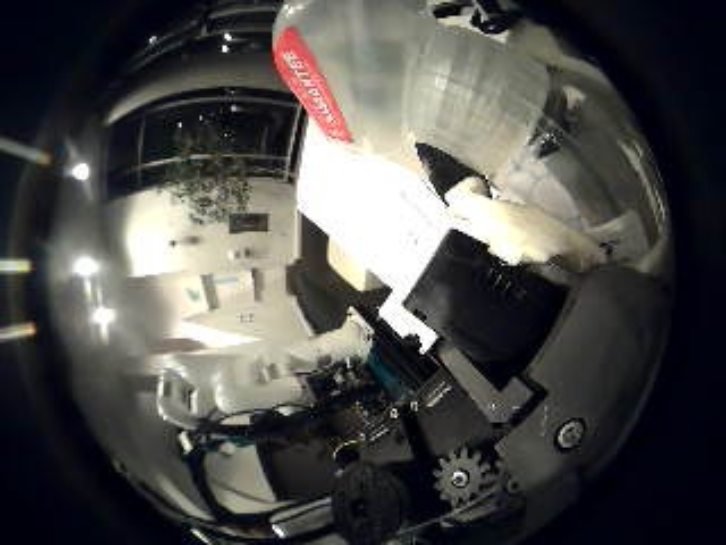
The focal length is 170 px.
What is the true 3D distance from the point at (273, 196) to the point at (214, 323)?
3.08 m
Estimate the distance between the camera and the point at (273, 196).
2.87 m
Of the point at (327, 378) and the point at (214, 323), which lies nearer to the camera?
the point at (327, 378)
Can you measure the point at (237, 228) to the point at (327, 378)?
3.16 m
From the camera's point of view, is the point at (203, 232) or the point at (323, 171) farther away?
the point at (203, 232)
